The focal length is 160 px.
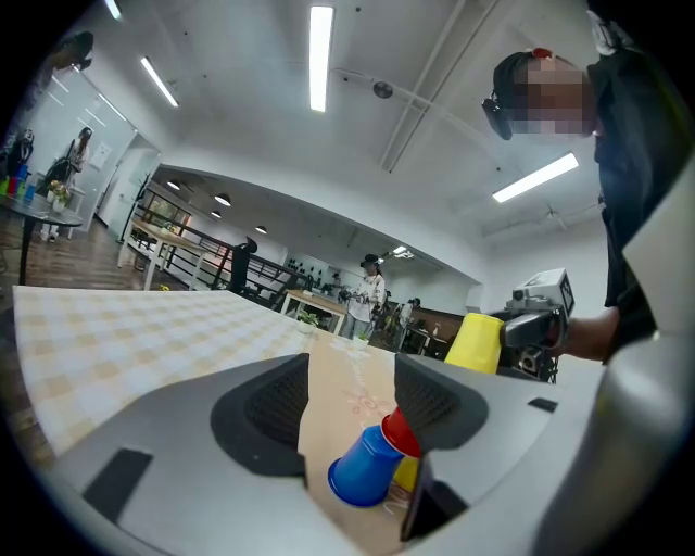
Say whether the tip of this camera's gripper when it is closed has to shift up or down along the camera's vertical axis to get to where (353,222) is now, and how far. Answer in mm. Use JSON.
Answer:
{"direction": "up", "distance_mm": 977}

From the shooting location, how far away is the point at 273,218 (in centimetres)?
475.8

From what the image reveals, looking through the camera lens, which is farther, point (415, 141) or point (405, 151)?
point (405, 151)

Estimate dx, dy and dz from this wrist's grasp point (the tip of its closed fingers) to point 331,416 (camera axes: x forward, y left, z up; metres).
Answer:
(0.119, 0.040, -0.186)

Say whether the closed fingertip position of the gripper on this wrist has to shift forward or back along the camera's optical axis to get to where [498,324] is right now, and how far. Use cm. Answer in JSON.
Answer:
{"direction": "forward", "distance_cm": 3.5}

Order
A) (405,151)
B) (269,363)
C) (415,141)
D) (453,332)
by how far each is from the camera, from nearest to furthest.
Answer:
(269,363) → (415,141) → (405,151) → (453,332)

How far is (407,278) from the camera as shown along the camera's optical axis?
586.2 cm

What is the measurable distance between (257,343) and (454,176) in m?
3.415

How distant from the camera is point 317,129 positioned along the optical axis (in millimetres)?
2420

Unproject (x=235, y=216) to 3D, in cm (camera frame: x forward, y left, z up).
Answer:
(450.5, 374.7, 195.6)

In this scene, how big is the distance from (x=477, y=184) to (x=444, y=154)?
0.789 meters

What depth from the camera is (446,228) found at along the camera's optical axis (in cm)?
290.2

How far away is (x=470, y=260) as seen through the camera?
114.54 inches

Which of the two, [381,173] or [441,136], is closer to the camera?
[441,136]

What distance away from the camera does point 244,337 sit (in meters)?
0.378

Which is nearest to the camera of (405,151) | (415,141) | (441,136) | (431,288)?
(441,136)

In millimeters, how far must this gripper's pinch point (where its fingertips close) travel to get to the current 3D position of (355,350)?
597

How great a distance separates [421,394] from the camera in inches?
2.69

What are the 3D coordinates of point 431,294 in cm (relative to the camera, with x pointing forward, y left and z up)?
(469.9, -247.2, -55.2)

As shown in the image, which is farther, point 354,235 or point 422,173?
point 354,235

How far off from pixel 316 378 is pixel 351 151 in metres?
3.596

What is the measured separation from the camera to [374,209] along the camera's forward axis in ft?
8.881

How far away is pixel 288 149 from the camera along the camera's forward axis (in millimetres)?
2568

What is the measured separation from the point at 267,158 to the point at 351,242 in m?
3.194

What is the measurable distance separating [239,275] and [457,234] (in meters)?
3.772

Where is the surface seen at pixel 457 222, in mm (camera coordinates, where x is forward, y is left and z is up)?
(2964, -2220, 1139)

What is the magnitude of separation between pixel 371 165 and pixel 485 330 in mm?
3435
